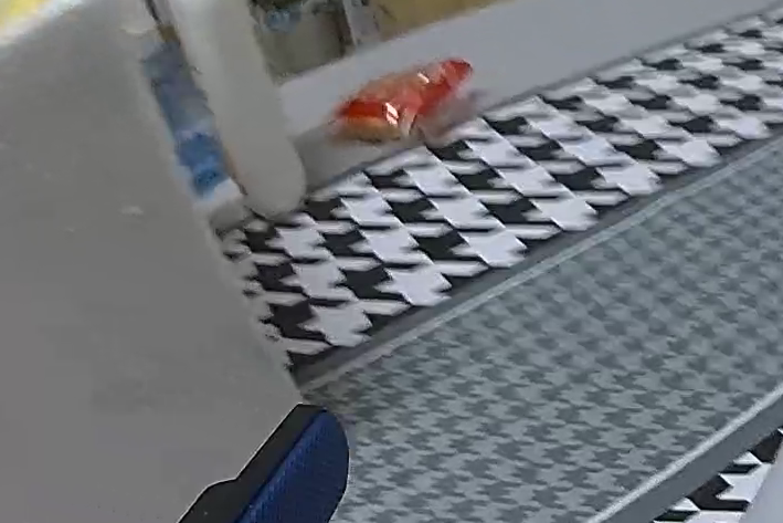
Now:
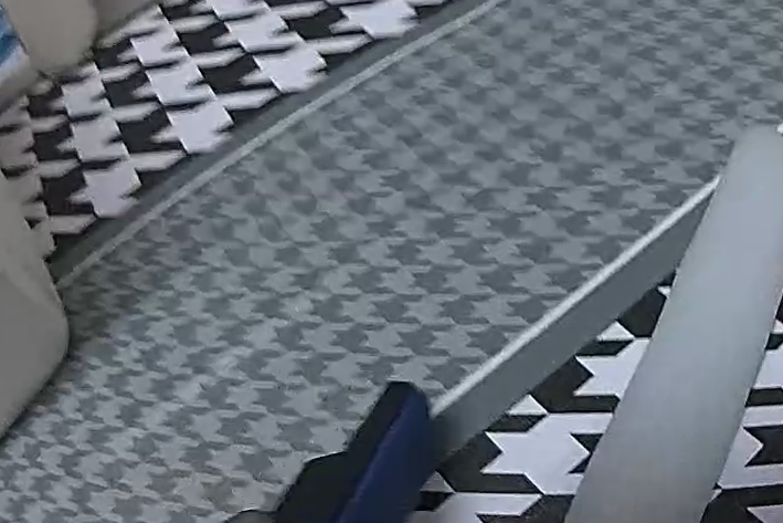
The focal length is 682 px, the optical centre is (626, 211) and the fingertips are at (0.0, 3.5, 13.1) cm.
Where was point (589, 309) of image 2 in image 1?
[731, 442]
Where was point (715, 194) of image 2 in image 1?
out of view
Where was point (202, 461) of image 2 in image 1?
out of view
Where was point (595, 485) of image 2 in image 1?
out of view
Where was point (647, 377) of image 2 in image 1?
[769, 486]
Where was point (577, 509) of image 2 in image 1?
out of view
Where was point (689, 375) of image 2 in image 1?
out of view
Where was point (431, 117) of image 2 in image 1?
[612, 298]
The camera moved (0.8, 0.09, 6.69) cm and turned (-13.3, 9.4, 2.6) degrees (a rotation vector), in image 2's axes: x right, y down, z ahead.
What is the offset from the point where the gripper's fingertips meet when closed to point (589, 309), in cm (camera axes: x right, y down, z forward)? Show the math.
Same point in image 1: (731, 442)
Lens distortion: too large to triangulate
Depth ≈ 14.7 cm
Right of the camera = (x - centre x) * depth / focal length = (589 - 626) * 14.7 / 682 = -0.8 cm
Down from the camera = (y - centre y) * depth / focal length = (309 - 211) * 14.7 / 682 = 2.1 cm
Offset = (right, down, depth) - fingertips = (-0.8, 2.1, 14.7) - (0.0, 3.5, 13.1) = (-0.8, -1.4, 1.6) cm
Between the fingers? no
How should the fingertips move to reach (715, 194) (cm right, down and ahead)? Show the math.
Same point in image 1: out of view, so can't triangulate
Depth ≈ 15.8 cm
Right of the camera = (x - centre x) * depth / focal length = (715 - 626) * 15.8 / 682 = 2.1 cm
Down from the camera = (y - centre y) * depth / focal length = (194 - 211) * 15.8 / 682 = -0.4 cm
Offset = (right, down, depth) - fingertips = (2.1, -0.4, 15.8) - (0.0, 3.5, 13.1) = (2.1, -3.9, 2.7) cm
Between the fingers? no
